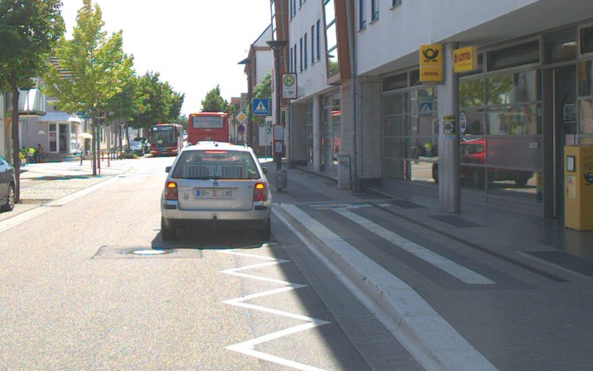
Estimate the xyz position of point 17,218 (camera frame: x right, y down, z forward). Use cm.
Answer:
(-593, 68, 1837)

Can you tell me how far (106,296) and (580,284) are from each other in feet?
15.1

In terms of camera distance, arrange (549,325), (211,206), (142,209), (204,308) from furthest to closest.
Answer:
(142,209) > (211,206) > (204,308) > (549,325)

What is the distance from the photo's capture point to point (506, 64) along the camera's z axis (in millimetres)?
16877

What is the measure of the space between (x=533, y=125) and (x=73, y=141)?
5520cm

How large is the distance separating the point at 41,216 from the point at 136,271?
936 cm

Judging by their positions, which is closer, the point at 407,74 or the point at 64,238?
the point at 64,238

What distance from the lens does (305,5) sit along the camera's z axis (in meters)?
37.7

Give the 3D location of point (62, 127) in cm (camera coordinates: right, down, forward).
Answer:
(-1946, -459, 7188)

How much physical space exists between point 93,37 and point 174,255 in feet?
101

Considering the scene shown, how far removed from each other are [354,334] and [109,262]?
4.87 meters

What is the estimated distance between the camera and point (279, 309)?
26.6ft

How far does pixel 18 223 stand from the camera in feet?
57.0

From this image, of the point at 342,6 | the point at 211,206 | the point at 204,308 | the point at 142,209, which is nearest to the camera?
the point at 204,308

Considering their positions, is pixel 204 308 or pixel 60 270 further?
pixel 60 270

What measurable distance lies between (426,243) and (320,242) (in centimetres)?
164

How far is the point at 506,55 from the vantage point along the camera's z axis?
1709 centimetres

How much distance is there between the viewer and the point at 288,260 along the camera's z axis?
1155cm

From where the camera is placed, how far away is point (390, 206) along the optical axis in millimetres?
17988

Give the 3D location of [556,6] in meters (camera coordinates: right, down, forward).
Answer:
(3.53, -2.32, 12.08)

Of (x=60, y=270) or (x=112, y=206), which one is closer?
(x=60, y=270)

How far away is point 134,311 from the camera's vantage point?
7.81 meters

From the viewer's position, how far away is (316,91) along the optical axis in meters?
34.6
